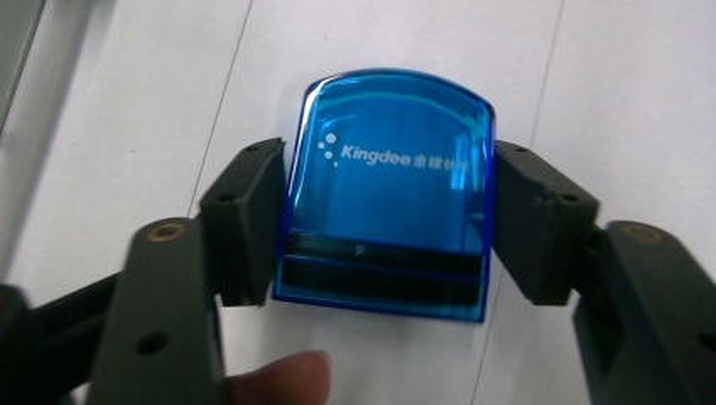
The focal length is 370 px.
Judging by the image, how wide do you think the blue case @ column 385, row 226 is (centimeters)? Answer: Around 5cm.
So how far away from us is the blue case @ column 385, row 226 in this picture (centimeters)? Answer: Around 9cm.
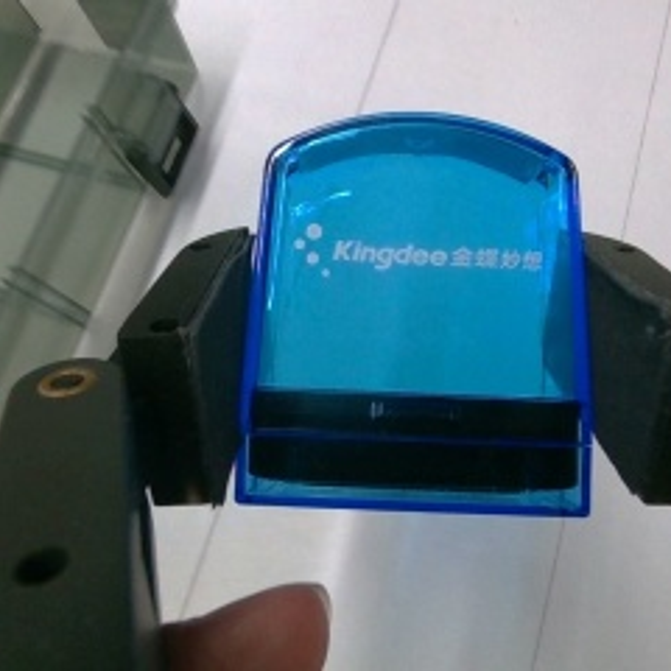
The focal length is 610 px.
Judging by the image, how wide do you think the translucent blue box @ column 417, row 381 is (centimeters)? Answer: Around 5cm.
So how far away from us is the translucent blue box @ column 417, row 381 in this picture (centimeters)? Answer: Around 9cm.
